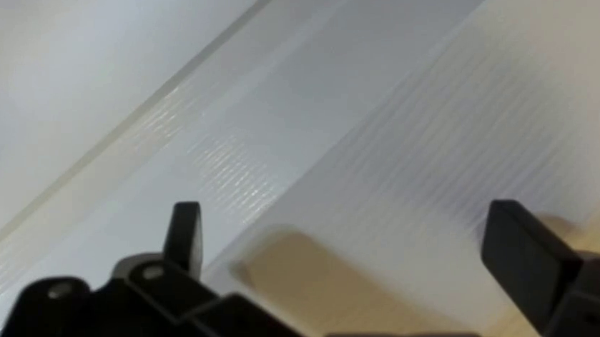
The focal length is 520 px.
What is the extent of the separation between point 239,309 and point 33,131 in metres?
0.254

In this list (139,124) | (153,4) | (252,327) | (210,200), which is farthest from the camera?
(153,4)

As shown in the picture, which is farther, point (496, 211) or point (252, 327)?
point (496, 211)

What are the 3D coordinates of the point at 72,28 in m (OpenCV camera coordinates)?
(-0.149, -0.093, 0.332)

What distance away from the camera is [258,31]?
0.295 meters

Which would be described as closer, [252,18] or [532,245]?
[532,245]

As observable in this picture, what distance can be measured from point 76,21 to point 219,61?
4.66 inches

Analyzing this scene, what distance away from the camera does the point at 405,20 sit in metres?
0.274

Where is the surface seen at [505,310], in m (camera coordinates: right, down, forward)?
(0.073, 0.051, 0.196)

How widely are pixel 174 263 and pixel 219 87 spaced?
17.7cm

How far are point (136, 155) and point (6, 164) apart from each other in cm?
8.5

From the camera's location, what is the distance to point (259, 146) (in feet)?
0.840

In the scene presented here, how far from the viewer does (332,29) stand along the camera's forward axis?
28.2 centimetres

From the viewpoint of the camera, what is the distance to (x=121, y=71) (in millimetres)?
304

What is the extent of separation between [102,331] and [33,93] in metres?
0.253

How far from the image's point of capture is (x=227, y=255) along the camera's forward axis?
22.5cm

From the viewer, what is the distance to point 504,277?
156 millimetres

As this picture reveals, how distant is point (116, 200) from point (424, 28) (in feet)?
0.580

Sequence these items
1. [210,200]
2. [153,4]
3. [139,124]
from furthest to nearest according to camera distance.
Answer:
[153,4], [139,124], [210,200]

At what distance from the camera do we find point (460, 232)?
21.1 cm

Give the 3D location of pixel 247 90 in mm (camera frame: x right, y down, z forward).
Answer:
(-28, -41, 275)

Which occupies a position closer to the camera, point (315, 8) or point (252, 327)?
point (252, 327)

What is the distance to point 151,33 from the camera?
314 mm
